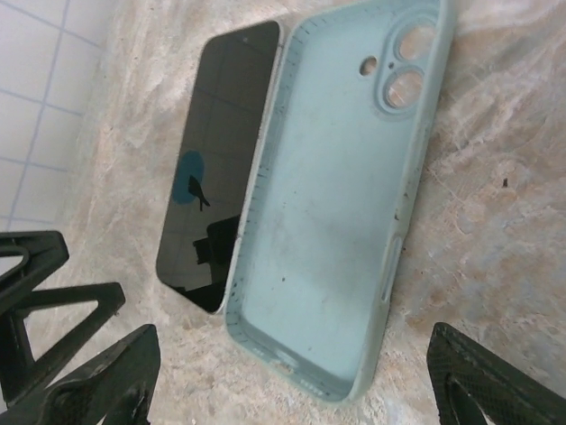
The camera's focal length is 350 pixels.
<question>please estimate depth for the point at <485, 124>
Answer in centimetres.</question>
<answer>11.0 centimetres</answer>
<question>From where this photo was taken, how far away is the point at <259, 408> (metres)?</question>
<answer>0.153 metres</answer>
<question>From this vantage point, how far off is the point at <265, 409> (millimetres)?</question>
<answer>151 millimetres</answer>
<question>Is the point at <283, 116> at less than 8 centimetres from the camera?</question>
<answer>No</answer>
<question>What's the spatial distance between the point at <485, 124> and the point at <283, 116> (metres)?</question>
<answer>0.088 metres</answer>
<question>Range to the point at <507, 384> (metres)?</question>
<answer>0.061 metres</answer>
